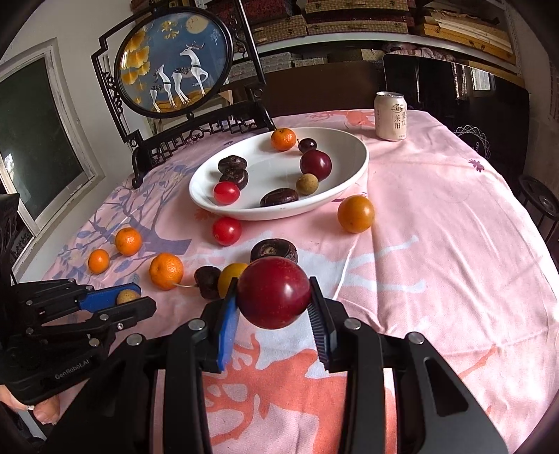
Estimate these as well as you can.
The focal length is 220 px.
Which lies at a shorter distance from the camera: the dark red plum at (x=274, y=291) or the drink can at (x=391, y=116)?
dark red plum
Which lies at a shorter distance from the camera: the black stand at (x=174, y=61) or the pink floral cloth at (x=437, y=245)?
pink floral cloth
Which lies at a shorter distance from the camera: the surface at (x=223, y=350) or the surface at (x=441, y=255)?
surface at (x=223, y=350)
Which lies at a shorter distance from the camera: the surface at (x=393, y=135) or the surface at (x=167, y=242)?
surface at (x=167, y=242)
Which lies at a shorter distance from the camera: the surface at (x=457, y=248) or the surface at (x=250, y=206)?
surface at (x=457, y=248)
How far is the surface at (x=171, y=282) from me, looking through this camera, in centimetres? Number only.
19.2
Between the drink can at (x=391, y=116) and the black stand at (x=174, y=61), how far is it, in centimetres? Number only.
49.3
